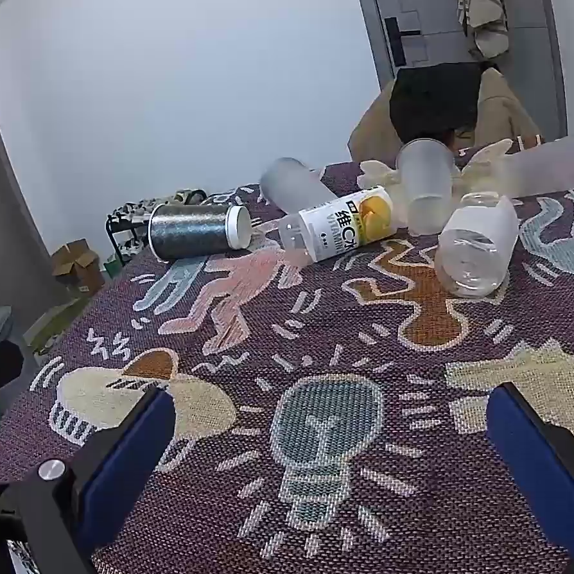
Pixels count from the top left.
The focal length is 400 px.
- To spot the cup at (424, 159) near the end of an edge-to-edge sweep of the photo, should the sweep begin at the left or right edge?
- Left.
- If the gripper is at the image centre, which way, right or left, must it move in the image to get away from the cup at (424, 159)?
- Left.
